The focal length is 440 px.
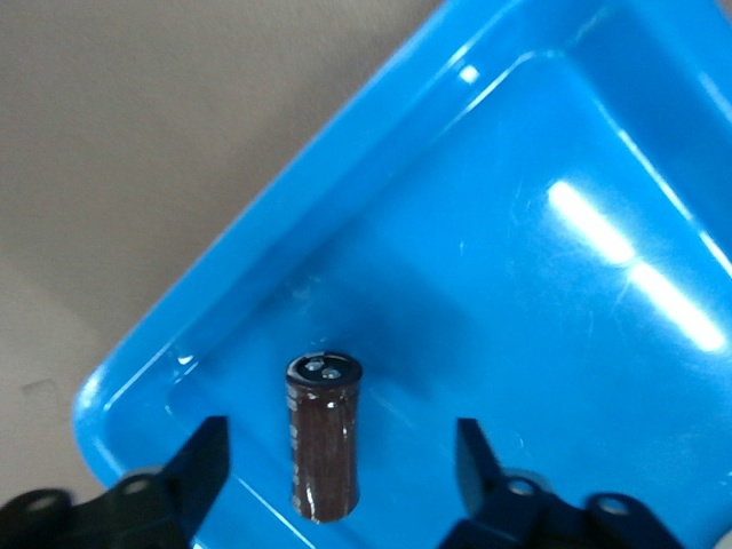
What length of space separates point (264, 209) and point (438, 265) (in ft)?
0.221

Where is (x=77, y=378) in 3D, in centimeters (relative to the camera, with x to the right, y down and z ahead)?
(-13.8, 4.7, 20.8)

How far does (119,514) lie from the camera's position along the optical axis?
0.097 meters

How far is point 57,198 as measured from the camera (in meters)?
0.183

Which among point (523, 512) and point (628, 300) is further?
point (628, 300)

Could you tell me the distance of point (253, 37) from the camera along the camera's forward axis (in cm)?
15.4

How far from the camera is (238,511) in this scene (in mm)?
202

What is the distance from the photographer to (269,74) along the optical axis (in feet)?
0.516

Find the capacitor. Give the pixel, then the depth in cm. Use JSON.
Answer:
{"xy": [323, 437], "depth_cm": 16.2}

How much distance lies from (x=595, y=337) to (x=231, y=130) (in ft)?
0.515

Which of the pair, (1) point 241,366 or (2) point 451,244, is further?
(1) point 241,366

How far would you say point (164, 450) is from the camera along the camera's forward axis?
19.3 cm

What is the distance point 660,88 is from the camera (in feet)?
0.417

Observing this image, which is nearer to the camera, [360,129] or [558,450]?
[360,129]

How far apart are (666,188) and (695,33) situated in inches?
2.00

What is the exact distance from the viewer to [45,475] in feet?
0.750

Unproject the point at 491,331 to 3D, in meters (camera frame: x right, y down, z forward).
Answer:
(0.047, 0.020, 0.171)

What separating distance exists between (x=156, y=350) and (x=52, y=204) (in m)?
0.084
